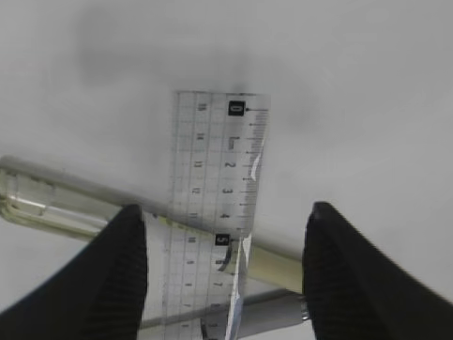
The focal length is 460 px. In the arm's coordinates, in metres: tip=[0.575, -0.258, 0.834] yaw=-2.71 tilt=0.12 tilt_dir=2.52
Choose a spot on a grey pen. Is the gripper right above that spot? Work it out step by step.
Grey pen: at (268, 312)
Spot straight below the gripper: (215, 145)
Offset right in the image ≈ 0.021 m
Offset up in the image ≈ -0.077 m
Image right, in the arm's axes = (cos(yaw), sin(yaw)) = (cos(-2.71), sin(-2.71)) = (-0.908, -0.418)
Image up, in the arm's axes = (-sin(yaw), cos(yaw)) = (0.418, -0.908)
Move = offset right × image right + offset up × image up = 0.021 × (-0.908, -0.418) + (-0.077) × (0.418, -0.908) = (-0.051, 0.061) m
Goal = tip + move = (0.575, -0.258) + (-0.051, 0.061) = (0.524, -0.197) m
Distance to move = √((-0.051)² + 0.061²) = 0.080 m
Lined up (within 0.02 m)? 0.080 ≥ 0.02, so no
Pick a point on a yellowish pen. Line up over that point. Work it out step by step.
Yellowish pen: at (48, 198)
Spot straight below the gripper: (215, 145)
Offset right in the image ≈ -0.055 m
Offset up in the image ≈ -0.017 m
Image right, in the arm's axes = (cos(yaw), sin(yaw)) = (cos(-2.71), sin(-2.71)) = (-0.908, -0.418)
Image up, in the arm's axes = (-sin(yaw), cos(yaw)) = (0.418, -0.908)
Move = offset right × image right + offset up × image up = -0.055 × (-0.908, -0.418) + (-0.017) × (0.418, -0.908) = (0.043, 0.038) m
Goal = tip + move = (0.575, -0.258) + (0.043, 0.038) = (0.618, -0.220) m
Distance to move = √(0.043² + 0.038²) = 0.057 m
Already lined up (within 0.02 m)? 0.057 ≥ 0.02, so no
